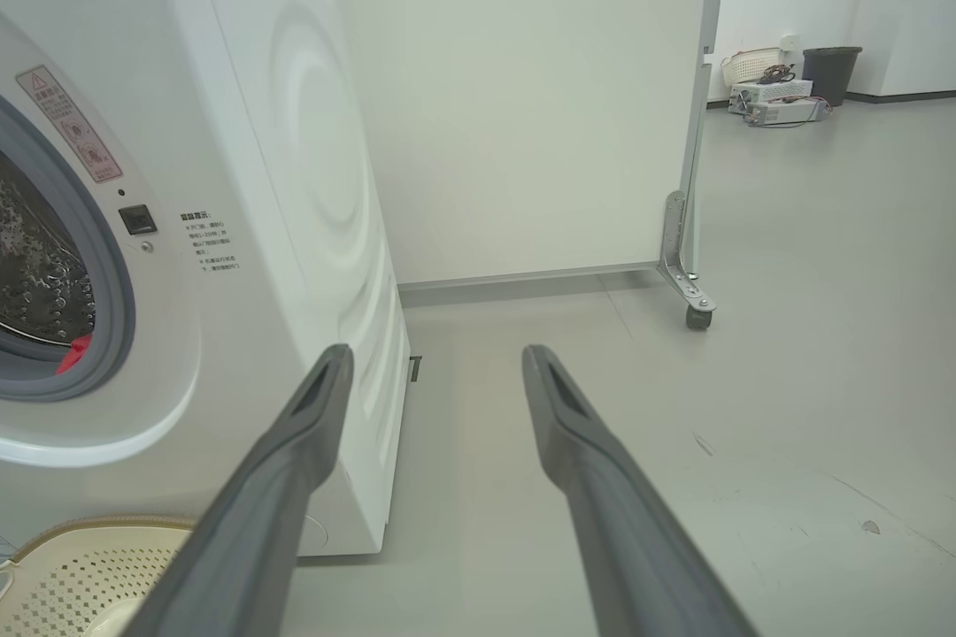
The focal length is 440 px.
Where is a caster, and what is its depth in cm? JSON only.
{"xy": [698, 319], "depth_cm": 84.1}
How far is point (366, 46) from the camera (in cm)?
76.4
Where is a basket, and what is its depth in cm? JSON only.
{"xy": [85, 571], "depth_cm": 52.0}
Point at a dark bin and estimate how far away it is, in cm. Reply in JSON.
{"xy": [828, 63], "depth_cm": 258.5}
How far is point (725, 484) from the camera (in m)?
0.575
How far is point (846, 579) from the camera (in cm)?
44.8
